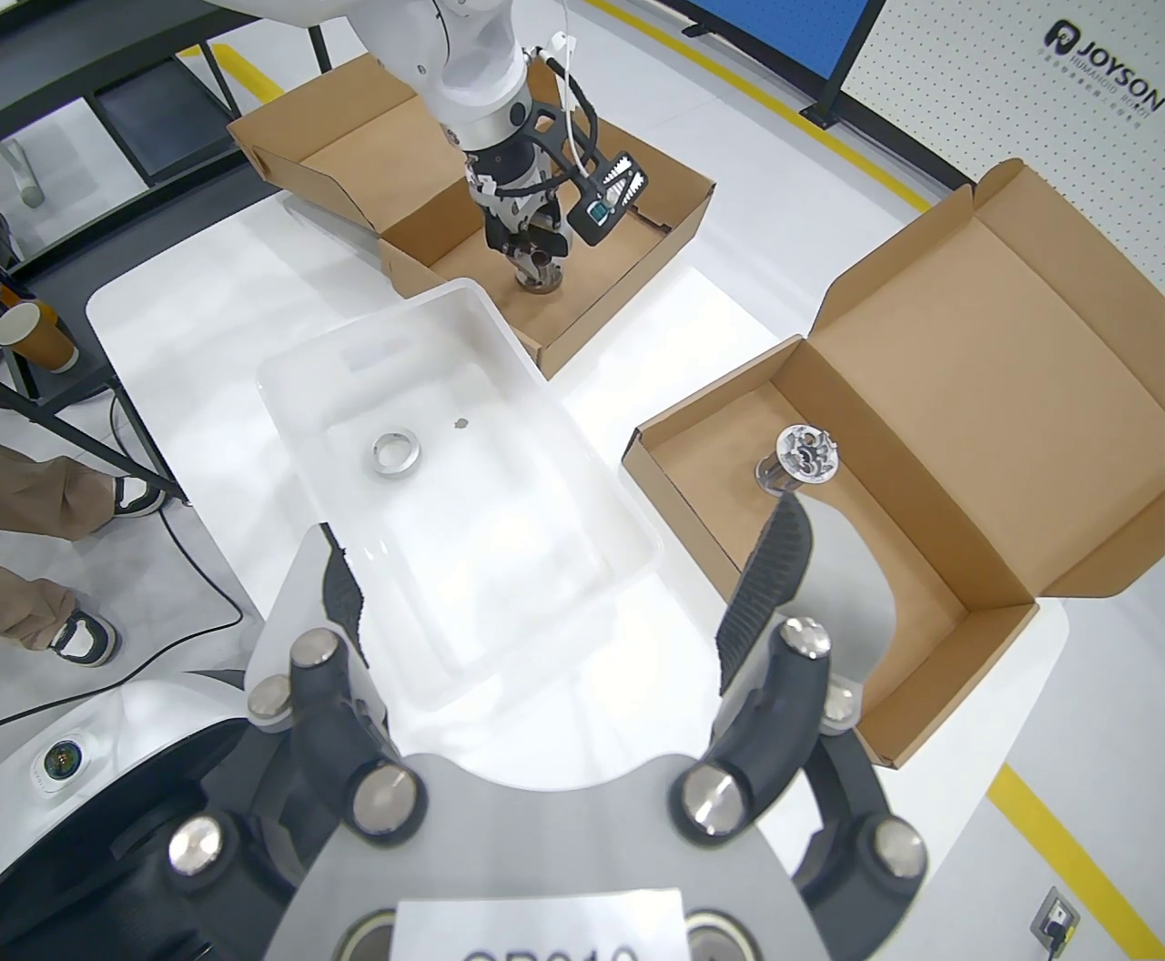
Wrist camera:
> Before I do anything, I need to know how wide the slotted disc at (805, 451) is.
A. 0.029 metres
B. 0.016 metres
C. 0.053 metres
C. 0.053 metres
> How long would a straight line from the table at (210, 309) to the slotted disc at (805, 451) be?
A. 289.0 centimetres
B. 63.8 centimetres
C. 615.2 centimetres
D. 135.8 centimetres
B. 63.8 centimetres
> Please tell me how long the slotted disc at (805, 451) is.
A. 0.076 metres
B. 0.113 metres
A. 0.076 metres
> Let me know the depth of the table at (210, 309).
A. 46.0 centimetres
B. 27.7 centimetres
A. 46.0 centimetres
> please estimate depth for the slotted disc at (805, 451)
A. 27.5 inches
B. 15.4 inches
B. 15.4 inches
